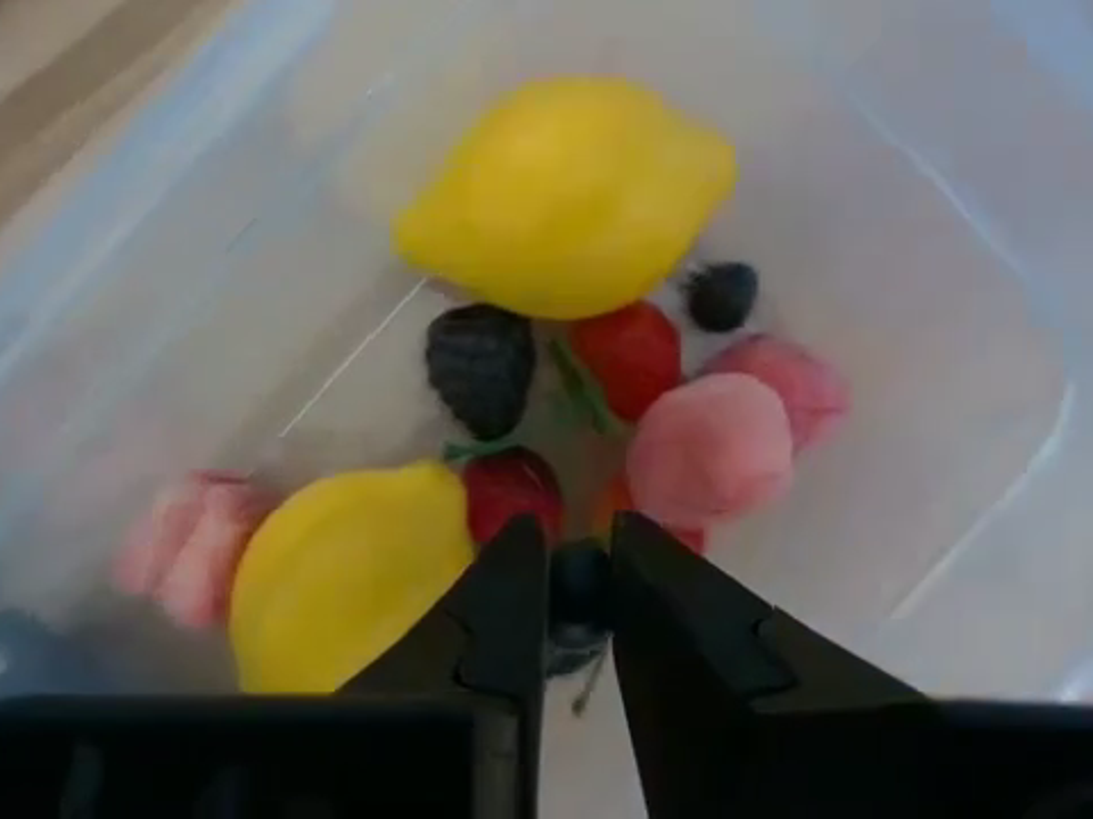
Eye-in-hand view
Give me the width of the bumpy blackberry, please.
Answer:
2.1 centimetres
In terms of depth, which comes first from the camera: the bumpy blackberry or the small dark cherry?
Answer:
the small dark cherry
